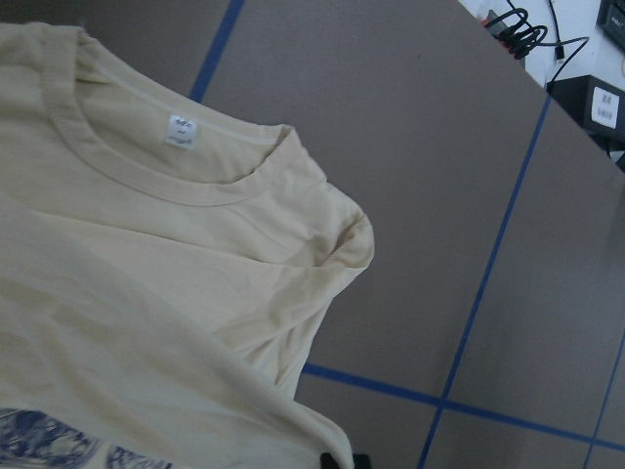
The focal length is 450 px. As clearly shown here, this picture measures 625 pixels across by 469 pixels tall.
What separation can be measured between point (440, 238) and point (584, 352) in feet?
1.26

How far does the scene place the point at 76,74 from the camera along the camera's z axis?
301mm

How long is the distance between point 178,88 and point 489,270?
41.5cm

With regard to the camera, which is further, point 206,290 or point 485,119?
point 485,119

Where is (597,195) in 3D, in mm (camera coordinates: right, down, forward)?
(423, -62, 675)

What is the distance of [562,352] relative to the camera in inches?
26.33

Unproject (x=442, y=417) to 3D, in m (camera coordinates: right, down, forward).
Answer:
(0.154, 0.215, 0.540)

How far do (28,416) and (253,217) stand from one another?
0.696ft

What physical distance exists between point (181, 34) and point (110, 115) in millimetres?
82

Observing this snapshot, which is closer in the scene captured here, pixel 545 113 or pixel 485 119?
pixel 485 119

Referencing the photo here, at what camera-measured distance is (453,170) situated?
1.656ft

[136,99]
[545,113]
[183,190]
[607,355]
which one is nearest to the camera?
[136,99]

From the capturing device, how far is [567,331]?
67.1 centimetres

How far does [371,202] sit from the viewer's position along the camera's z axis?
1.471ft

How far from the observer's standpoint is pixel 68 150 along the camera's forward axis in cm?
30.3

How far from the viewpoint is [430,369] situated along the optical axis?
1.705 feet

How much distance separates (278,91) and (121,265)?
0.19 meters

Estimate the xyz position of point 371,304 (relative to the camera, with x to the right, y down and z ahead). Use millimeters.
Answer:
(60, 68, 462)

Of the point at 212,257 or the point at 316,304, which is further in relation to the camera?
the point at 316,304

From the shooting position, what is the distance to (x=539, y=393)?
2.127 feet

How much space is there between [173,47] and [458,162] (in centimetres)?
32.2

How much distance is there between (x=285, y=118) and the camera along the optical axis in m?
0.39

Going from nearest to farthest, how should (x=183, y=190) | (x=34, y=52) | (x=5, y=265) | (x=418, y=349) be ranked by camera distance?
1. (x=5, y=265)
2. (x=34, y=52)
3. (x=183, y=190)
4. (x=418, y=349)
